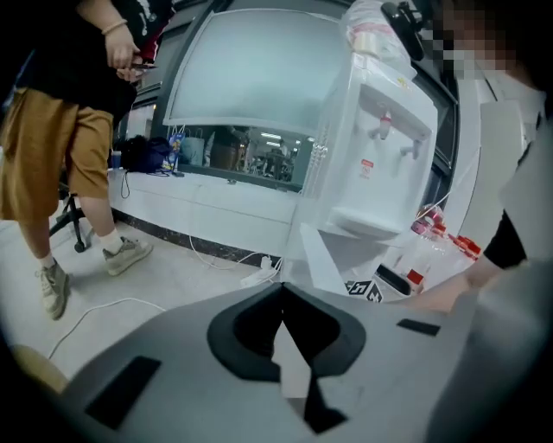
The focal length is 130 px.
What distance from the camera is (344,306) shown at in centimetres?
6.7

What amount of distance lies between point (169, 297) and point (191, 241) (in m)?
0.32

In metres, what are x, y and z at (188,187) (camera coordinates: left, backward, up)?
(0.434, -0.549, 0.159)

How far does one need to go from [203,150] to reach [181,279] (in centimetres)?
92.2

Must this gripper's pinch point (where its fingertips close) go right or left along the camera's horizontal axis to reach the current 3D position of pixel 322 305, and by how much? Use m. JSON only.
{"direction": "right", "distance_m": 0.019}

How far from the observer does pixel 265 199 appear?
56.0 cm

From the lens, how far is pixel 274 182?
836mm

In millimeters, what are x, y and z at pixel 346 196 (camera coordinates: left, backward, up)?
(-161, -288, 56)

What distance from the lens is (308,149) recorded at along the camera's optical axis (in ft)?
2.63

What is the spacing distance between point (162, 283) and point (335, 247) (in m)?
0.72

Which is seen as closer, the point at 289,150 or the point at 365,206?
the point at 365,206

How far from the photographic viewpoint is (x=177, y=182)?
0.54 metres

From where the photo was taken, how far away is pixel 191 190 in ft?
1.82

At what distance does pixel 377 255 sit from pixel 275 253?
444 mm

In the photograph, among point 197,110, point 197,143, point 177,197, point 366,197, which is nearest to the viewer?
point 366,197

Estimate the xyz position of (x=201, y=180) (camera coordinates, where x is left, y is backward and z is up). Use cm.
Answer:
(41.8, -63.5, 21.7)

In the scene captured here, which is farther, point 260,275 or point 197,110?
point 197,110

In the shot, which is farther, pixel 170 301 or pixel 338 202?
pixel 170 301

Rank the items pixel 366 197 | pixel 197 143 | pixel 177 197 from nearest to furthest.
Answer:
pixel 366 197, pixel 177 197, pixel 197 143

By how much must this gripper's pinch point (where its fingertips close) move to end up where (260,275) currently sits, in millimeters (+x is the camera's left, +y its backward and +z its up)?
(96, -499, -219)

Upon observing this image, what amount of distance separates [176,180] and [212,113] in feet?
1.90

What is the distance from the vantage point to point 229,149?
0.84m

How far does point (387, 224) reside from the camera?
0.867 ft

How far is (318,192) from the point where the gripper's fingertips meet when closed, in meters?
0.23

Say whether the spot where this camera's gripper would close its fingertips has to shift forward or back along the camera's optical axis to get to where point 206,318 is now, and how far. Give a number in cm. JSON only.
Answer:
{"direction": "back", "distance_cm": 5.6}

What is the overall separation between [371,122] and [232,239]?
0.68 metres

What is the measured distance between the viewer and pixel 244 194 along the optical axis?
0.56 m
